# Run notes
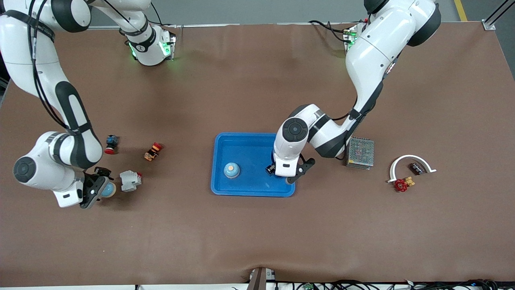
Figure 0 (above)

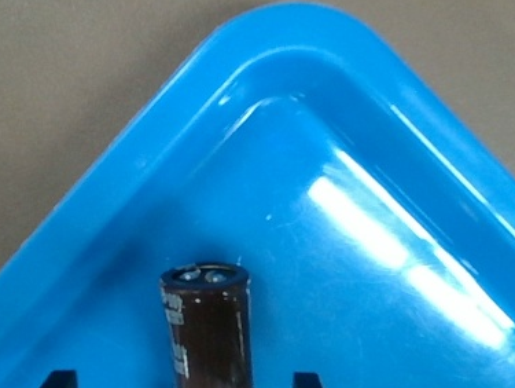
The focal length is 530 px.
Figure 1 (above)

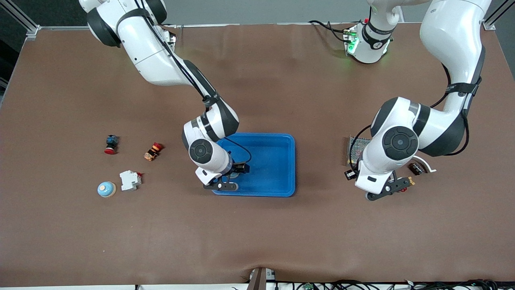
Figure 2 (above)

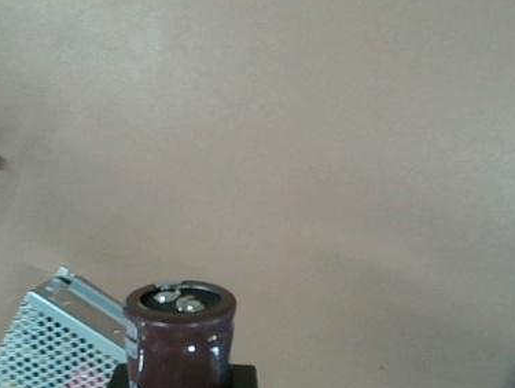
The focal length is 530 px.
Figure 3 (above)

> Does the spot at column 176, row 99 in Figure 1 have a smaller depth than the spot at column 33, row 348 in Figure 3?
yep
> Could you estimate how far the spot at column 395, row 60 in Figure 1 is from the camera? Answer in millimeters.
roughly 153mm
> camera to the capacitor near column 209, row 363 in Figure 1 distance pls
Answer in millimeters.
roughly 160mm
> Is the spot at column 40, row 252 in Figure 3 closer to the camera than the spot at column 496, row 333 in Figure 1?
nope
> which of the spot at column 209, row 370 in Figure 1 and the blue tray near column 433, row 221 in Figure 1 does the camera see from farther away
the blue tray near column 433, row 221 in Figure 1
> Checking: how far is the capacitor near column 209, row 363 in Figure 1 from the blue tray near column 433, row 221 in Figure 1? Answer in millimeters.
roughly 92mm
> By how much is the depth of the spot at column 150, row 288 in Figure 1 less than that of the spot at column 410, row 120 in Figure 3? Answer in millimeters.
136mm
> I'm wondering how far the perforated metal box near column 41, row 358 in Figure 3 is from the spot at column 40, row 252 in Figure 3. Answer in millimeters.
roughly 70mm
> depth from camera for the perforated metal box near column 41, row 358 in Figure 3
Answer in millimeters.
roughly 319mm
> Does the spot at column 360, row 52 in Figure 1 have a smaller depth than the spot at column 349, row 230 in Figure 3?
yep
